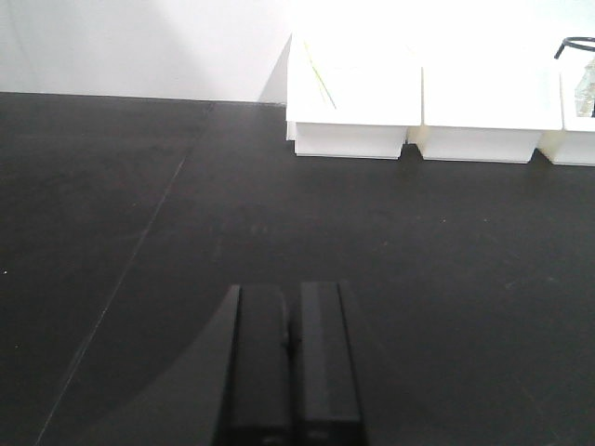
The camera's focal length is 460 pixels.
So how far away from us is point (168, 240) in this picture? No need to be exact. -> 0.41m
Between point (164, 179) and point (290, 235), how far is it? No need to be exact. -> 0.17m
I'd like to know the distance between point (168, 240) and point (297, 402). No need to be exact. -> 0.35m
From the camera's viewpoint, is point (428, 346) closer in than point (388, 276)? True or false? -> true
